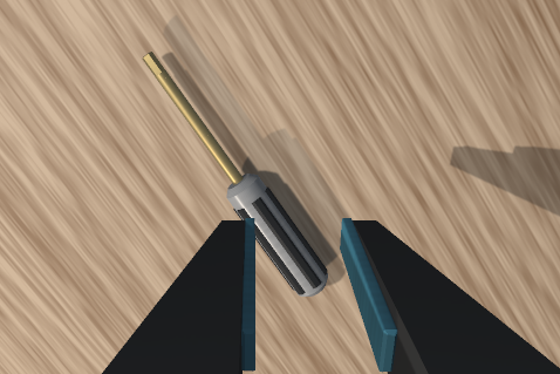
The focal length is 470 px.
Would the gripper still be short of the screwdriver after advancing 200 mm in the direction it points?
Options: No | Yes
=> No
How far is the screwdriver displaced sideways from the gripper fingers? No need to be exact.
=> left 10 mm
